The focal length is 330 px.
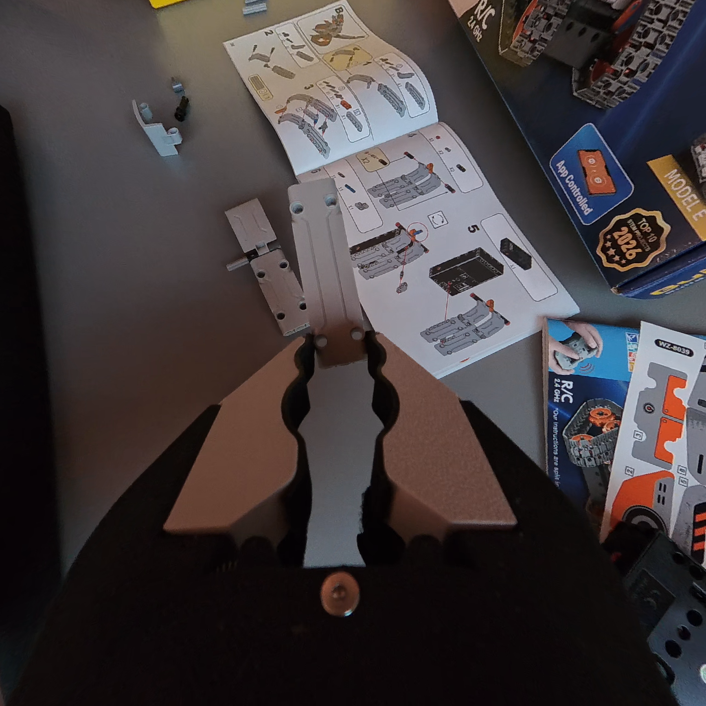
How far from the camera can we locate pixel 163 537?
5.9 centimetres

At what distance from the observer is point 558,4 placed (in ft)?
0.679

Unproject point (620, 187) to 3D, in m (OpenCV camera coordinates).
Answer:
(0.144, -0.088, 0.183)

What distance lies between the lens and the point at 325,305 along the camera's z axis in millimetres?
147

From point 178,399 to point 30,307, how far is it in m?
0.127

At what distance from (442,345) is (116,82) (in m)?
0.370

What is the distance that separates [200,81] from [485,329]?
0.325 meters

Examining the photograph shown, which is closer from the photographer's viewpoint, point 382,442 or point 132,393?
point 382,442

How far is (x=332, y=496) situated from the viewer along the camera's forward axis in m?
0.181

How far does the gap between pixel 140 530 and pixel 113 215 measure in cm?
27.4

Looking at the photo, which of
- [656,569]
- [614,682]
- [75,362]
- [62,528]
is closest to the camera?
[614,682]

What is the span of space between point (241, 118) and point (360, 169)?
12.0 cm

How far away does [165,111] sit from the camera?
0.287 meters

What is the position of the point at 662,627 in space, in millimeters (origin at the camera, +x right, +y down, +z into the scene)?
(131, 116, 136)

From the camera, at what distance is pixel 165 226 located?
0.246m

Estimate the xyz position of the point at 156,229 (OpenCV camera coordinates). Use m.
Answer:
(-0.147, -0.091, 0.246)

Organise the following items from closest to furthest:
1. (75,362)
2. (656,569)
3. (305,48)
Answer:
(656,569) → (75,362) → (305,48)

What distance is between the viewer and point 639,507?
0.174 m

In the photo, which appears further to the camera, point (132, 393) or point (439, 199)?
point (439, 199)

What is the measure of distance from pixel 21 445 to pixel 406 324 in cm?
23.7

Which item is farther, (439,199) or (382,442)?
(439,199)

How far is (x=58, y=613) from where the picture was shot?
0.160ft

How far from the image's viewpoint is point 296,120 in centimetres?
25.5
